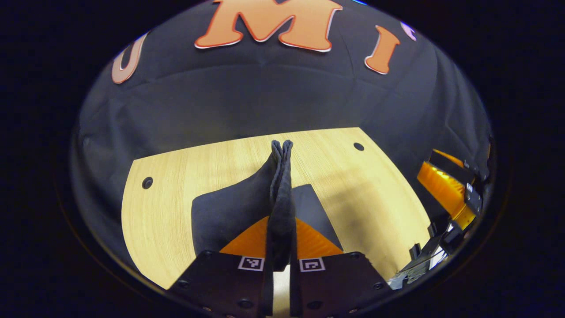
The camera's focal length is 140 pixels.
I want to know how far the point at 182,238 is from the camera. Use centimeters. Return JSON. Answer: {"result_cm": 23.1}
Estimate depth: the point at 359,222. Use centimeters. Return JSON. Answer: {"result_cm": 29.7}
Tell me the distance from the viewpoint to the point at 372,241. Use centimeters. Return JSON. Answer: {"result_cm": 25.9}
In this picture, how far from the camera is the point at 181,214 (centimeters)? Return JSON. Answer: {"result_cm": 27.2}
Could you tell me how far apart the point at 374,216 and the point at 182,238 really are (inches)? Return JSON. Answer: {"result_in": 20.2}
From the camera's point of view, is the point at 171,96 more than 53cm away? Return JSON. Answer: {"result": false}
